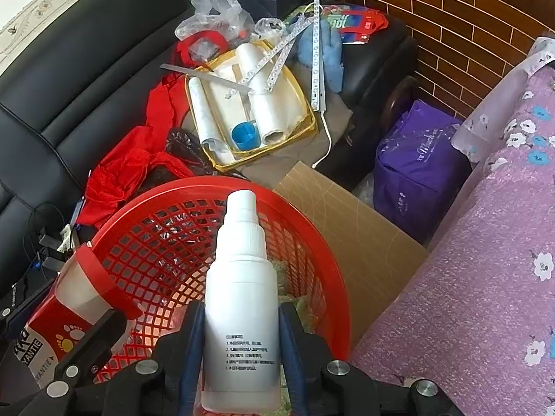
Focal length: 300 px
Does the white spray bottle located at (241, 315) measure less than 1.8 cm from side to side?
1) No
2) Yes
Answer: 1)
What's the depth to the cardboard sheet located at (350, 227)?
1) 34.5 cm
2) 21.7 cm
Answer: 1)
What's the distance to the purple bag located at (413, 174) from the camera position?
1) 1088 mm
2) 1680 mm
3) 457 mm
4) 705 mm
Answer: 4)
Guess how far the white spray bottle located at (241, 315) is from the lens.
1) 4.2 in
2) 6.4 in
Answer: 1)
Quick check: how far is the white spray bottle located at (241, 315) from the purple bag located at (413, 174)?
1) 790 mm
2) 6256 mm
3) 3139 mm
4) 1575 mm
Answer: 1)
